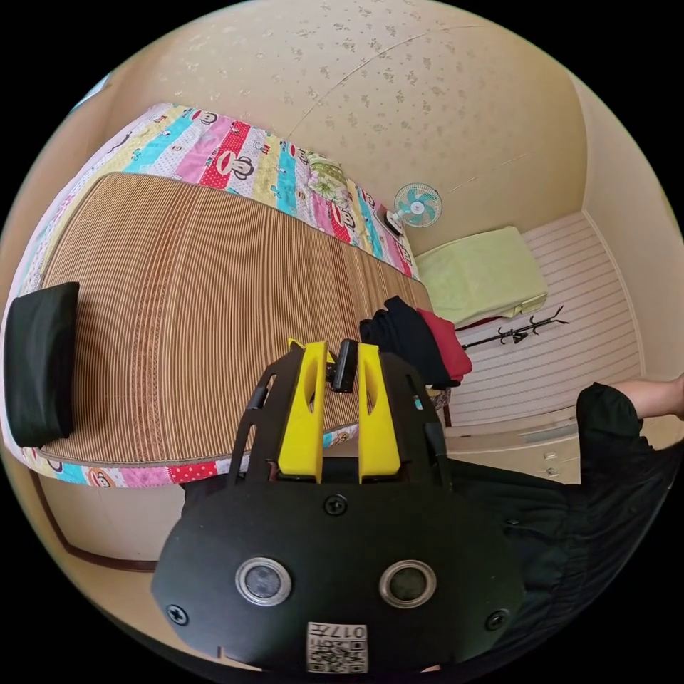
1. Between the red garment located at (448,345) and the black pants located at (399,338), what's closest to the camera? Answer in JSON.
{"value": "black pants"}
2. Range to pixel (293,206) (cm)? Answer in JSON.
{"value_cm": 74.9}
3. Give me the range from the camera to pixel (301,278). [cm] Answer in JSON.
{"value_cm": 68.3}
4. Camera distance of pixel (344,281) (cm)? Answer in JSON.
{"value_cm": 85.2}
5. How far into the scene is pixel (446,192), counting from the camera (cm)? Answer in JSON.
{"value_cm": 135.3}
